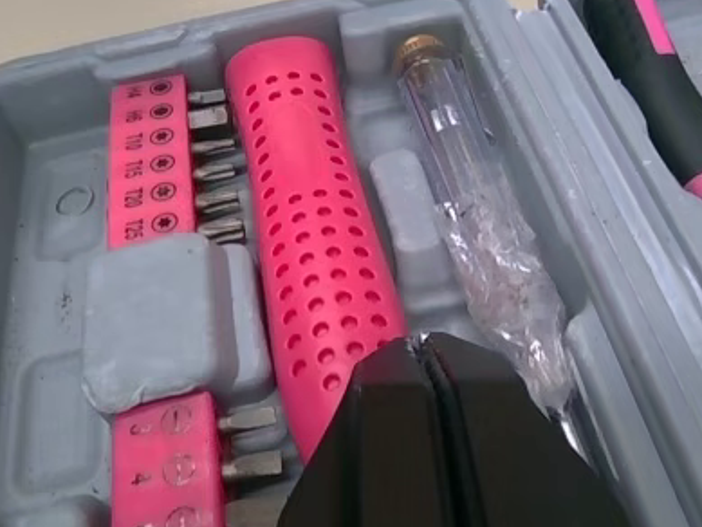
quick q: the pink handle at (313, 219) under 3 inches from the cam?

no

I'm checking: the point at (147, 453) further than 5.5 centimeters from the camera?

yes

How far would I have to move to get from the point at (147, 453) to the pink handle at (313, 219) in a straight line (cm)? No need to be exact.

I get 5 centimeters.

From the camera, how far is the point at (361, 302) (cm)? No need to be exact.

It's roughly 11 centimeters from the lens.

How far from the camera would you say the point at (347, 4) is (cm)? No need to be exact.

Depth: 16 centimeters.

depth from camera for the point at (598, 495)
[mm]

It's about 67 millimeters away.

